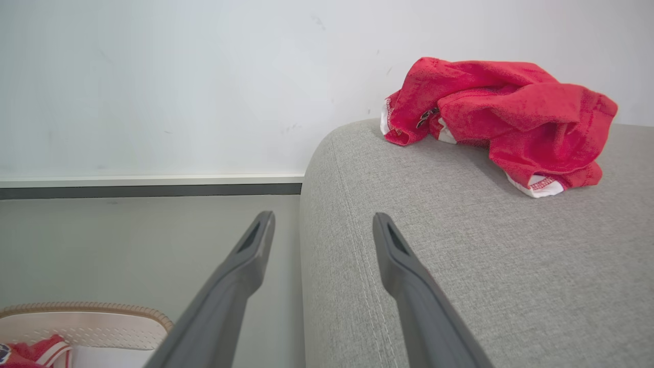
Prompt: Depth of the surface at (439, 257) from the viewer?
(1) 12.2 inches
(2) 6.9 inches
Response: 2

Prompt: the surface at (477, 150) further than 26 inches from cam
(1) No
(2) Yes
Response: 1

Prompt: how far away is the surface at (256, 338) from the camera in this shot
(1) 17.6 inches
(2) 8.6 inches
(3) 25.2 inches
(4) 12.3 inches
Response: 1

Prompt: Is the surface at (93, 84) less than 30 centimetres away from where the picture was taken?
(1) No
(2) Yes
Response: 1

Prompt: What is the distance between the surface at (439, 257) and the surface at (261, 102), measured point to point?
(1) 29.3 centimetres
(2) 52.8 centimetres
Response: 2

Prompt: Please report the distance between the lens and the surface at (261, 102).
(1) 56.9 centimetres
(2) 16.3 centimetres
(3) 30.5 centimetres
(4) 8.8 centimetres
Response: 1

